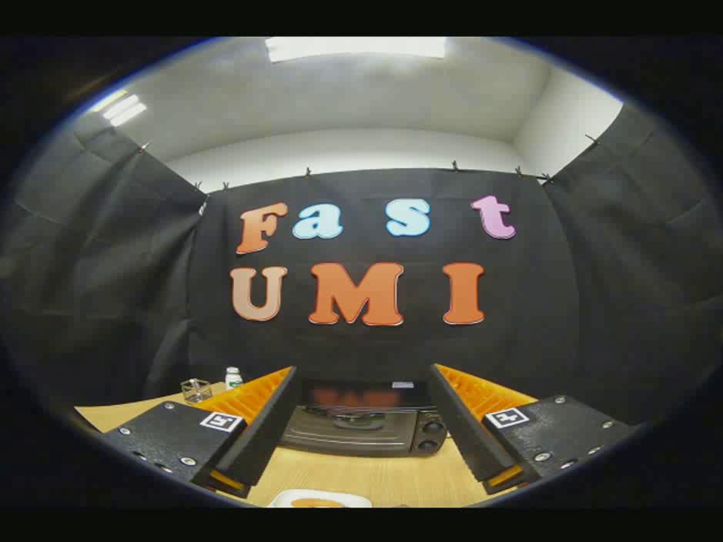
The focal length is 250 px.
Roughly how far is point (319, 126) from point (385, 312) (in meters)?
1.907

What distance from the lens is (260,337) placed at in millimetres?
988

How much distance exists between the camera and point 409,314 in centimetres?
92.7

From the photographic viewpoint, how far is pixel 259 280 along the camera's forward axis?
1.050 m

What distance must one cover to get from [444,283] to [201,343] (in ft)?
3.836

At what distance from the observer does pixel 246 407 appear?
0.088 meters

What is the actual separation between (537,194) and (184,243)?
181.7 cm

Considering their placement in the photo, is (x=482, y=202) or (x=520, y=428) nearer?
(x=520, y=428)

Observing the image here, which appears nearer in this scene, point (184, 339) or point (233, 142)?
point (184, 339)

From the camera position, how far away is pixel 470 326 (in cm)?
88.5

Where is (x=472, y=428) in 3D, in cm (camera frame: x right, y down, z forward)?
(4.2, 6.8, 7.1)

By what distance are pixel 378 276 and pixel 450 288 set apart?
0.945 ft

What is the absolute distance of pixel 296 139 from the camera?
5.943ft

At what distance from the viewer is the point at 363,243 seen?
1.019 m

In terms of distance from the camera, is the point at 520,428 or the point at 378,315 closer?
the point at 520,428

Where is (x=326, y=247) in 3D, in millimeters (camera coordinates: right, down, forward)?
(-147, -113, 1038)

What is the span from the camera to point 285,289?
1.020 m
